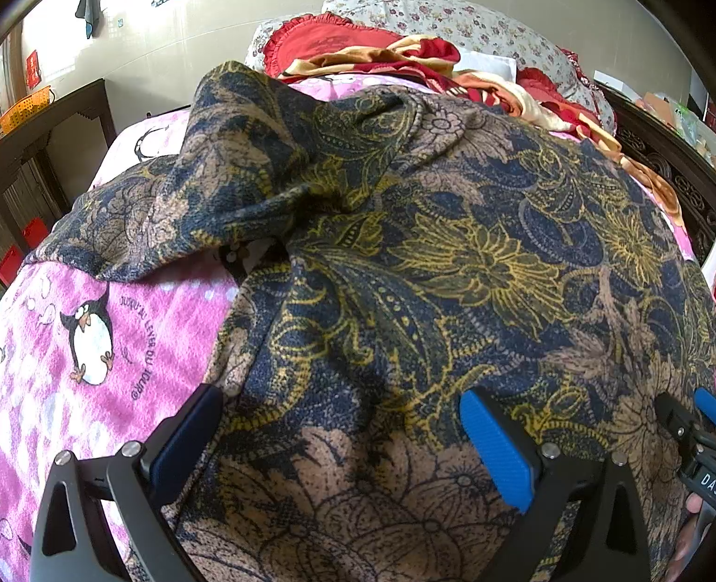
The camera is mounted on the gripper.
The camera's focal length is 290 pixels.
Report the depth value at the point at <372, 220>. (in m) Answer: 0.168 m
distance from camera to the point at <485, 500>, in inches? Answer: 3.0 in
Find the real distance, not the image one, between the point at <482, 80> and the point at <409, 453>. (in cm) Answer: 40.6 cm
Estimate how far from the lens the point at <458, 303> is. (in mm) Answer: 124 mm
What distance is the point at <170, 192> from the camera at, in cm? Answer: 10.8 cm
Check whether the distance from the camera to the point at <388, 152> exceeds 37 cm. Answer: no
